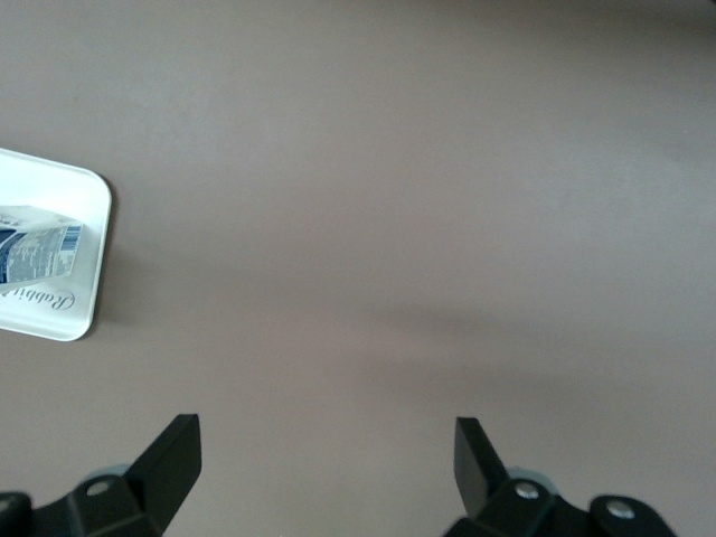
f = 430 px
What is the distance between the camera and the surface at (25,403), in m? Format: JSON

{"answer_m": 0.569}

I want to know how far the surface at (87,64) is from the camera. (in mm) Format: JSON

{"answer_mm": 500}

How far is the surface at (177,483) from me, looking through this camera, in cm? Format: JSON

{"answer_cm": 13.1}

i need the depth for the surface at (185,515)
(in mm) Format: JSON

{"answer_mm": 609}

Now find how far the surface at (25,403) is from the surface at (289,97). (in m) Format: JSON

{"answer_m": 0.528}

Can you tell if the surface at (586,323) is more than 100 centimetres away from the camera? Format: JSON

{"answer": false}

